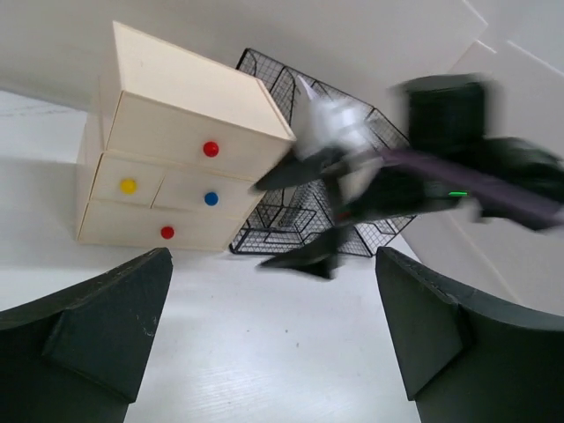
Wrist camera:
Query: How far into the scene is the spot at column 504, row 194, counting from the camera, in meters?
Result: approximately 0.26 meters
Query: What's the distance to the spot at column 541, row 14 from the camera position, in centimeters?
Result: approximately 79 centimeters
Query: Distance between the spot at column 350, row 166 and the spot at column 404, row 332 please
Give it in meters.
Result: approximately 0.15 meters
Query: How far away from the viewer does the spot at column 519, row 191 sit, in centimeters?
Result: approximately 26 centimeters
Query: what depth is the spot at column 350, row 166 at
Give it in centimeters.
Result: approximately 25 centimeters
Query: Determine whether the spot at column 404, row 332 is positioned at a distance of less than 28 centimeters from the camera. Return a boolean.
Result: true
